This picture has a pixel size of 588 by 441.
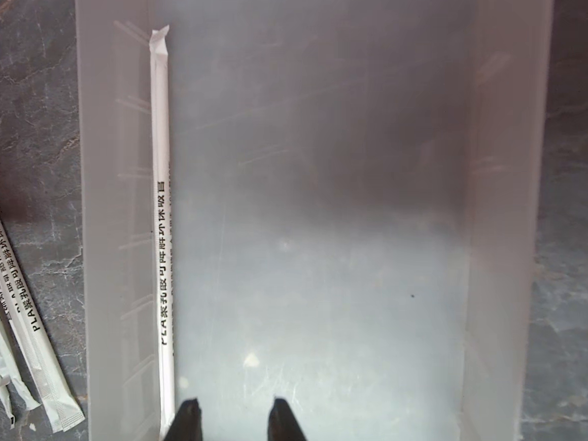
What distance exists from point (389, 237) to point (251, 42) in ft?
0.382

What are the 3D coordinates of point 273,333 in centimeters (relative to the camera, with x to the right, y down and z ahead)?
(-1.2, 5.8, 18.7)

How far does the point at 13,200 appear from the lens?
221mm

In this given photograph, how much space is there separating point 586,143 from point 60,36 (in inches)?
11.35

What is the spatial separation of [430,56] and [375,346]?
0.425ft

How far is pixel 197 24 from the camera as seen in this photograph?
184 mm

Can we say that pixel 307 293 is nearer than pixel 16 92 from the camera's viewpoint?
Yes

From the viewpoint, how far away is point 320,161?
0.179m

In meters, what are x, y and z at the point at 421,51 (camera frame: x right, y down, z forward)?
(0.055, -0.071, 0.170)

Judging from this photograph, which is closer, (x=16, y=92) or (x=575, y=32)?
(x=575, y=32)

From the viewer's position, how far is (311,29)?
176 mm

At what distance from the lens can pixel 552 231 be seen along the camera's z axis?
168mm

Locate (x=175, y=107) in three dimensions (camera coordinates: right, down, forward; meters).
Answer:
(-0.069, -0.060, 0.188)

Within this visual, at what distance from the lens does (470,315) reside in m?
0.173

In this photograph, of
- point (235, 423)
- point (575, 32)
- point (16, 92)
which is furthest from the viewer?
point (16, 92)

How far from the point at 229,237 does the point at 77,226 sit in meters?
0.114

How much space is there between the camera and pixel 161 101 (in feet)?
0.598

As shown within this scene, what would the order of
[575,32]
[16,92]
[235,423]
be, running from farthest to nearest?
[16,92] > [235,423] > [575,32]

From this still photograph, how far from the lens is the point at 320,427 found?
0.186 metres

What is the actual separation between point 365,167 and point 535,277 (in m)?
0.084

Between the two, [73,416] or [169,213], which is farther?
[73,416]

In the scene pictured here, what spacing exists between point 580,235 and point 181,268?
186mm

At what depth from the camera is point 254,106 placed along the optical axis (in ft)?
0.597
